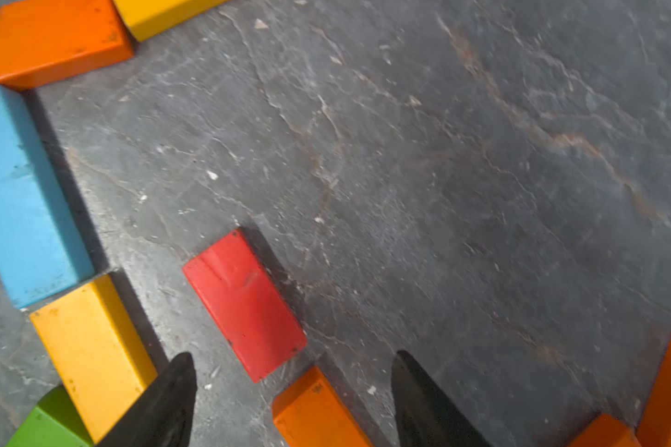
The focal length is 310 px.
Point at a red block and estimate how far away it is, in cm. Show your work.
Location: (244, 304)
Edge pixels: (209, 246), (283, 363)
Size in pixels = √((283 - 209)² + (363 - 246)²) = 138 px
Actual size ≈ 6.1 cm
Distance from the camera = focal length · actual size / size in pixels = 310 · 6.1 / 138 = 13.7 cm
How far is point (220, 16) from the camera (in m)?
0.159
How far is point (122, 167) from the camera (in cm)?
15.2
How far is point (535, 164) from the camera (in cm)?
17.6
